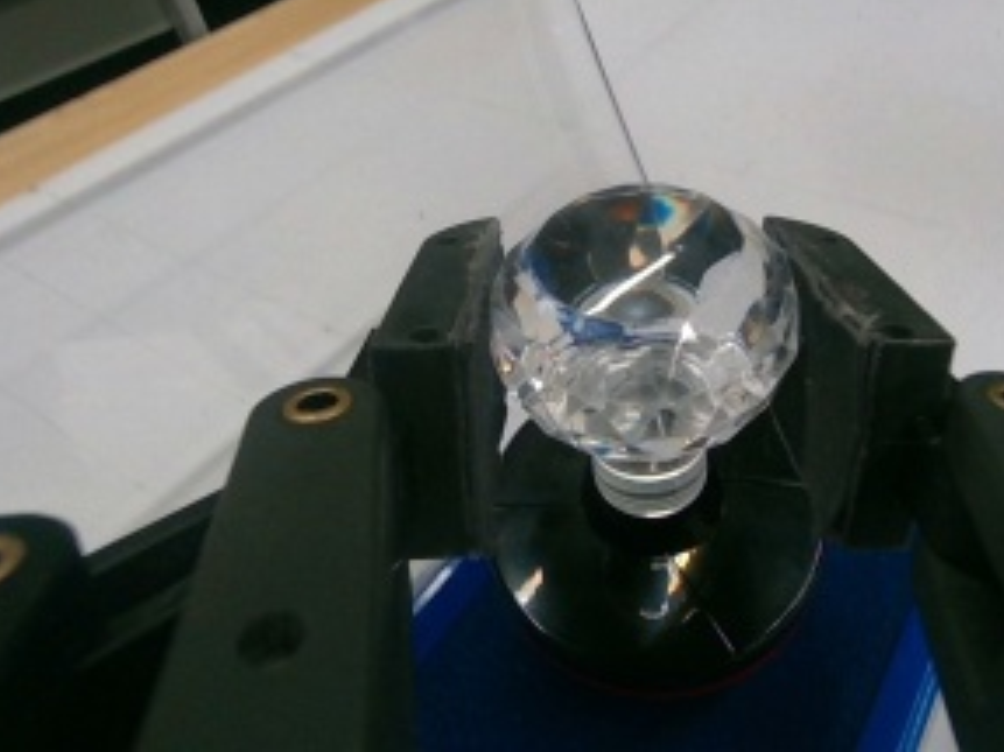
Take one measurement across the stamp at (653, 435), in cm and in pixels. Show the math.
Actual size ≈ 6.4 cm
Edges: (650, 187), (658, 690)
Size in the image = √((658 - 650)² + (690 - 187)²) = 503 px
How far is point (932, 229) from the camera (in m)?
0.22
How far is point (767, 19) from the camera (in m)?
0.33
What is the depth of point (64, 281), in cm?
23.2
